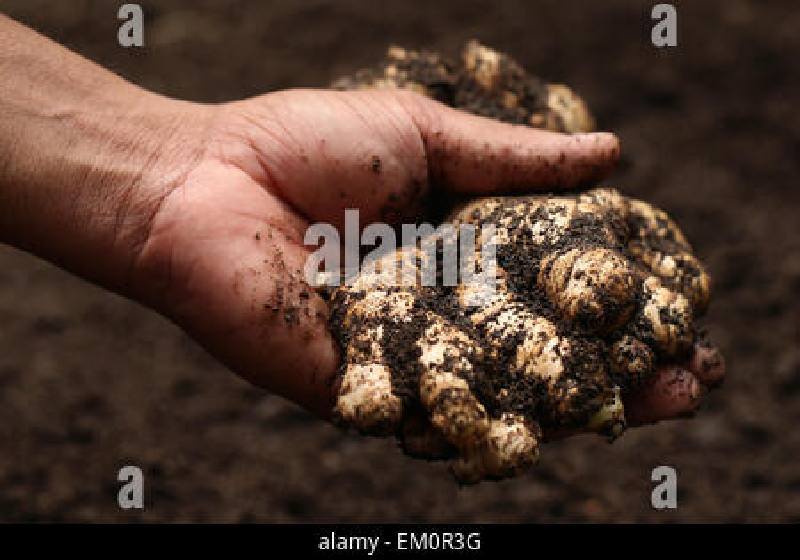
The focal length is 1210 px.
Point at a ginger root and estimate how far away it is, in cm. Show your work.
Pixel: (536, 306)
Opposite edges: (461, 480), (575, 96)
Size in pixels = sqrt((575 - 461)^2 + (480 - 96)^2) = 401 px
Real size: about 11.5 cm
Distance from the camera = focal length * real size / size in pixels = 1210 * 11.5 / 401 = 34.7 cm
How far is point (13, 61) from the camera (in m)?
0.394
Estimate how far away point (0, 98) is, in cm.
38.6
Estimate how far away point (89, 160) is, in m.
0.390
